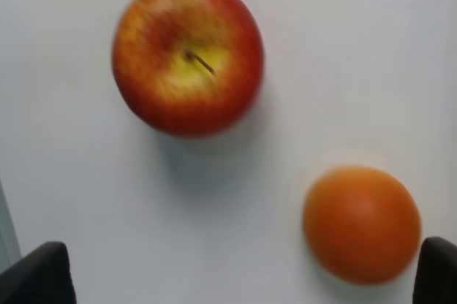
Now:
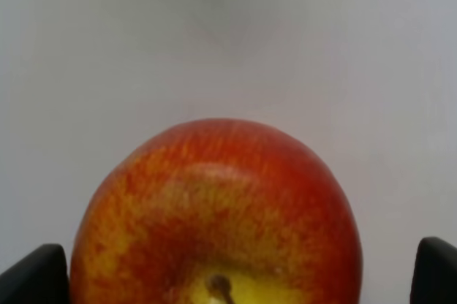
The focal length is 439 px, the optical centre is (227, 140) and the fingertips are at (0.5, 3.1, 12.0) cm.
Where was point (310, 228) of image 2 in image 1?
[230, 19]
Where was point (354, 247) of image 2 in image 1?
[256, 34]
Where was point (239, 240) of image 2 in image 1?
[196, 24]
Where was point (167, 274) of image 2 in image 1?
[162, 42]
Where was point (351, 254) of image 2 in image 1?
[253, 37]
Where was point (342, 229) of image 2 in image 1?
[248, 24]
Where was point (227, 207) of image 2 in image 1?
[190, 5]
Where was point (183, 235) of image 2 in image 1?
[170, 21]
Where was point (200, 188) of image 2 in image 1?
out of view
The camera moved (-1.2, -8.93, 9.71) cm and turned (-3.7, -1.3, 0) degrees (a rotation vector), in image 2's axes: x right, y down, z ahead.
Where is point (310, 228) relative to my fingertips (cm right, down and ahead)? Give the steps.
In image 1: (230, 19)
Lens distortion: small
Without the rotation = (230, 19) rotated by (3.7, 1.3, 0) degrees = (240, -12)
Disparity in y = -12 - 228 = -240 px
Pixels from centre = -12 - 140 = -152 px
Depth = (focal length · move down - pixels from centre · move ahead) / disparity = (439 · (-8.93) - (-152) · 9.71) / (-240) = (-3920.27 - (-1475.92)) / (-240) = -2444.35 / (-240) = 10.2 cm
Right of the camera = (x - centre x) · depth / focal length = (310 - 227) · 10.2 / 439 = 1.9 cm
Down from the camera = (y - centre y) · depth / focal length = (228 - 140) · 10.2 / 439 = 2.0 cm
From the fingertips = (right, down, depth) - fingertips = (1.9, 2.0, 10.2) - (0.5, 3.1, 12.0) = (1.4, -1.1, -1.8) cm
Would closing now pinch that exact spot? maybe
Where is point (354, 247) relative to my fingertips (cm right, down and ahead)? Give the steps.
In image 1: (256, 34)
Lens distortion: small
Without the rotation = (256, 34) rotated by (3.7, 1.3, 0) degrees = (267, 3)
Disparity in y = 3 - 247 = -244 px
Pixels from centre = 3 - 140 = -137 px
Depth = (focal length · move down - pixels from centre · move ahead) / disparity = (439 · (-8.93) - (-137) · 9.71) / (-244) = (-3920.27 - (-1330.27)) / (-244) = -2590 / (-244) = 10.6 cm
Right of the camera = (x - centre x) · depth / focal length = (354 - 227) · 10.6 / 439 = 3.1 cm
Down from the camera = (y - centre y) · depth / focal length = (247 - 140) · 10.6 / 439 = 2.6 cm
From the fingertips = (right, down, depth) - fingertips = (3.1, 2.6, 10.6) - (0.5, 3.1, 12.0) = (2.6, -0.5, -1.4) cm
Would closing now pinch that exact spot? maybe
